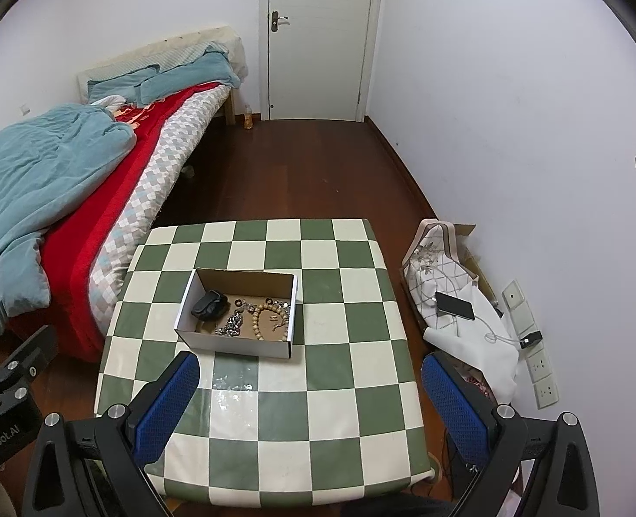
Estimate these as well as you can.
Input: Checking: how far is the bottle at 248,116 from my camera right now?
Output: 1.988 meters
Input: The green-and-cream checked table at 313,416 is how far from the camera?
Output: 0.348 meters
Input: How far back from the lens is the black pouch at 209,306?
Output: 0.413 meters
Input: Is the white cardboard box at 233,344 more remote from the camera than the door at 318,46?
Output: no
